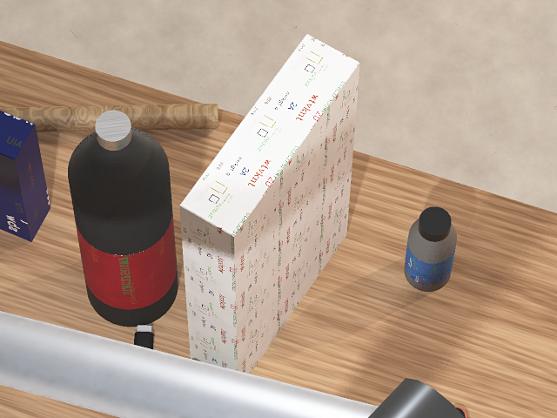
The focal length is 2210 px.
### Can you measure the box at pixel x=270, y=208 to the bottle at pixel x=430, y=250 (metres)?
Approximately 0.26 m.

### How much further away from here is pixel x=269, y=17 than the box at pixel x=270, y=208 (metres)?
1.19 m, approximately.

### What is the true 3D distance from pixel x=269, y=17 to pixel x=85, y=241 (metres)?
It's about 1.11 m.

